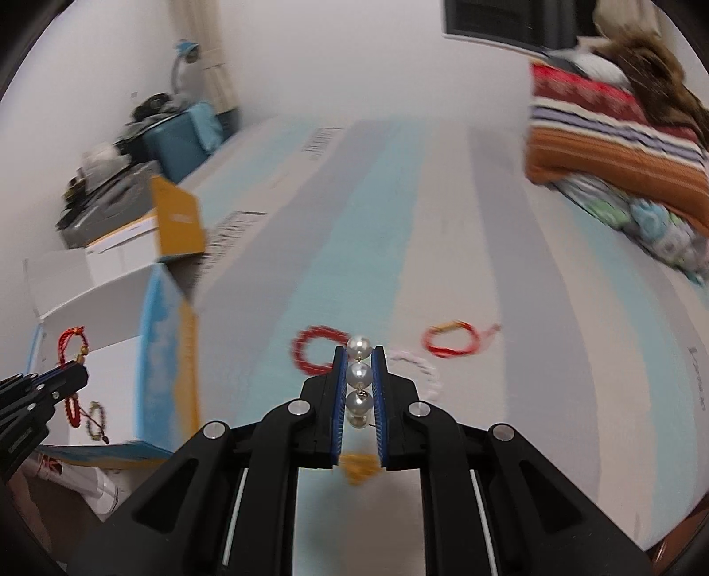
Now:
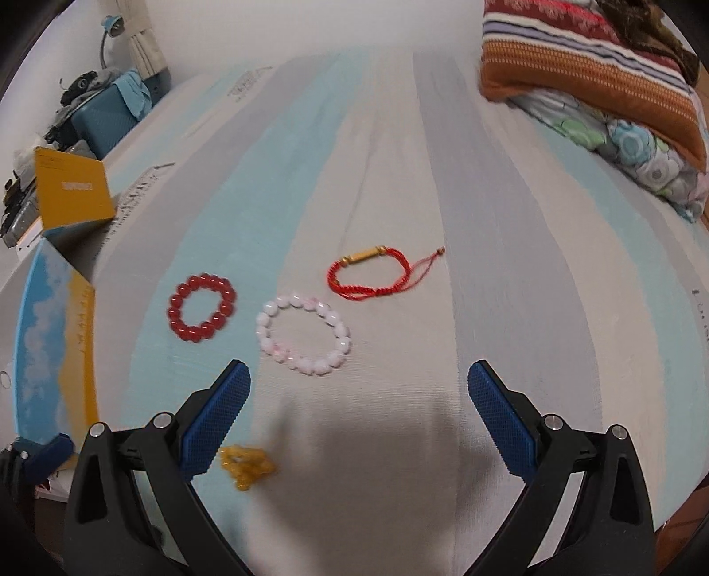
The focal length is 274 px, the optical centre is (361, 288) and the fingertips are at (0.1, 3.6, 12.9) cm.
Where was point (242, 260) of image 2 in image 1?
[353, 318]
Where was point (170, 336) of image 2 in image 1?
[295, 370]
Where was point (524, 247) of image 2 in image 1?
[555, 324]
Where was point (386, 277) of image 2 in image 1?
[462, 343]
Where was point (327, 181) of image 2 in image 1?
[412, 260]
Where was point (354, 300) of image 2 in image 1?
[442, 357]
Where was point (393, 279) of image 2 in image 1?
[467, 345]
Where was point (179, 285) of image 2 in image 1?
[300, 331]
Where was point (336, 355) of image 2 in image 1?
[433, 394]
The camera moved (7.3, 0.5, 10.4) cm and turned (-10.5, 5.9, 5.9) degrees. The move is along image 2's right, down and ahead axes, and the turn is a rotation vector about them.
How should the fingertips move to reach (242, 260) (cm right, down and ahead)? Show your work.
Match in image 1: (353, 318)
Lens distortion: too large to triangulate
Depth by eye ≈ 25.1 cm
Right of the camera ≈ -11.8 cm
Down from the camera ≈ -2.8 cm
From the fingertips = (right, down, depth) − fingertips = (-11.8, -2.8, 25.1) − (0.1, 3.6, 12.9) = (-11.9, -6.4, 12.2) cm
If I closed now, would that point be between the fingertips? no
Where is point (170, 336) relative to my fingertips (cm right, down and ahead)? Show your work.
Match in image 1: (295, 370)
Lens distortion: too large to triangulate
Depth by eye ≈ 20.8 cm
Right of the camera ≈ -17.9 cm
Down from the camera ≈ 4.4 cm
From the fingertips = (right, down, depth) − fingertips = (-17.9, 4.4, 20.8) − (0.1, 3.6, 12.9) = (-18.0, 0.8, 7.9) cm
If I closed now, would that point be between the fingertips? no
